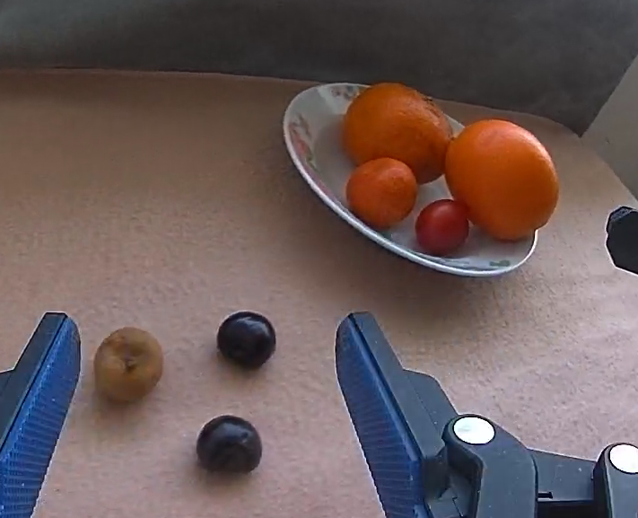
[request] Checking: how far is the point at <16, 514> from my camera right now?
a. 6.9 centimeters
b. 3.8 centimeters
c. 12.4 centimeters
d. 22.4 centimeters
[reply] a.
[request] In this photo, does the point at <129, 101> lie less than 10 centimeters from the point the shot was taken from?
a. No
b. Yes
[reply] a.
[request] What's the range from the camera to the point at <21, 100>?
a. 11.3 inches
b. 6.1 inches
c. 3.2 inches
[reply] a.
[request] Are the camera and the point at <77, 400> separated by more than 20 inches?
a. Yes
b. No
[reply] b.
